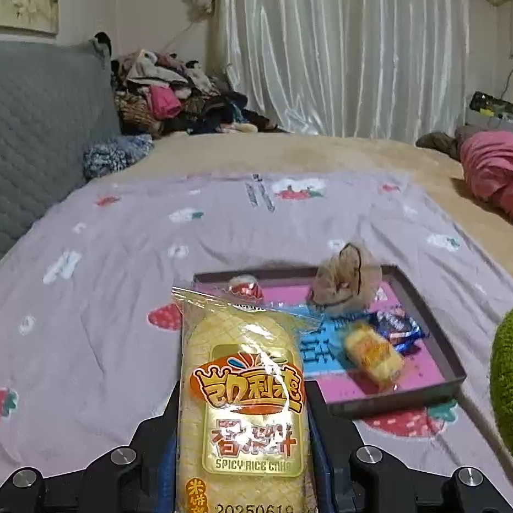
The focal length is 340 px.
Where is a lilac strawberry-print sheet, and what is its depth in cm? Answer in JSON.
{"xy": [90, 311], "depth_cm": 45.0}
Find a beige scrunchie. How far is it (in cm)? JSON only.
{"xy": [346, 278], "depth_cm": 45.1}
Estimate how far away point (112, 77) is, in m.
1.37
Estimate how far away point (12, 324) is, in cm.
41.5
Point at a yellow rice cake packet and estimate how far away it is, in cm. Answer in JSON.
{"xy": [244, 421], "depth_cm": 8.9}
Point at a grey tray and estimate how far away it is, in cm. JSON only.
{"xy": [437, 339], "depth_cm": 38.1}
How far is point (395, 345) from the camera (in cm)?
37.4
